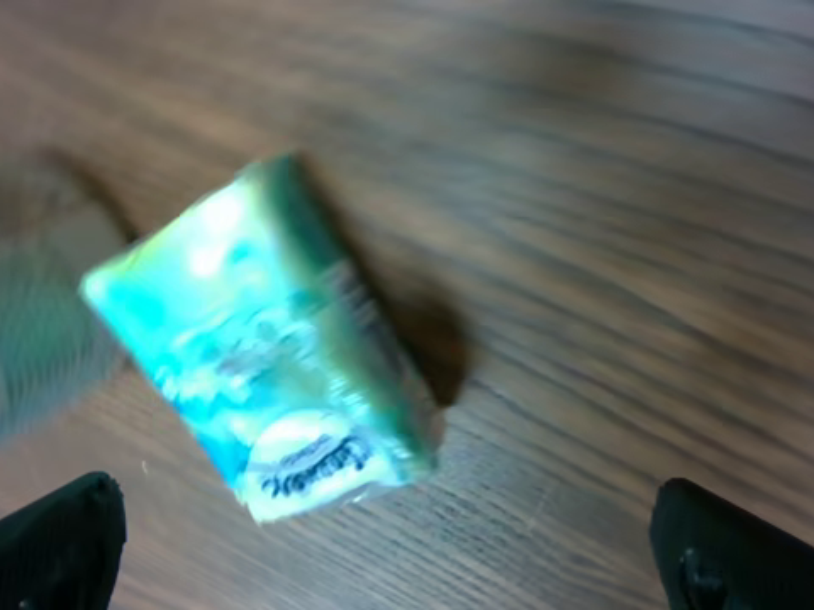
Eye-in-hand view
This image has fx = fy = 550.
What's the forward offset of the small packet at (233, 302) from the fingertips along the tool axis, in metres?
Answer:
0.028 metres from the fingertips.
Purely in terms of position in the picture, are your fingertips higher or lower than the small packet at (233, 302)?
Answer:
In the picture, the fingertips appear lower than the small packet at (233, 302).
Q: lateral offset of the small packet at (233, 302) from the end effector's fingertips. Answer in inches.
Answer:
Roughly 1.2 inches to the left.
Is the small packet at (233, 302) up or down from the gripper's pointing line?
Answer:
Shift up.
